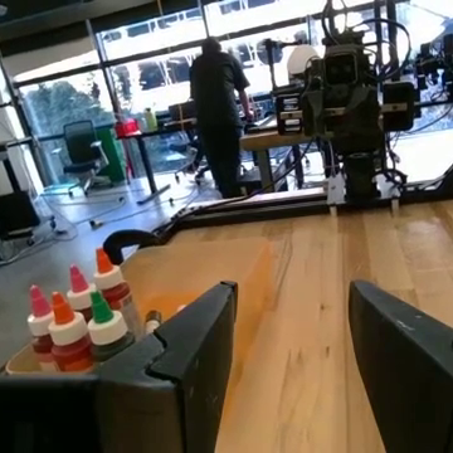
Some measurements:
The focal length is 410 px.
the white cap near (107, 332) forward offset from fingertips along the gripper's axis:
164 millimetres
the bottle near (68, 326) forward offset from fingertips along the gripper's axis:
170 millimetres
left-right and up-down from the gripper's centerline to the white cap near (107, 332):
Left: 123 millimetres, down: 121 millimetres
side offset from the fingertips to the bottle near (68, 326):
Left: 155 millimetres
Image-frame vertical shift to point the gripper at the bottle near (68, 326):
Down
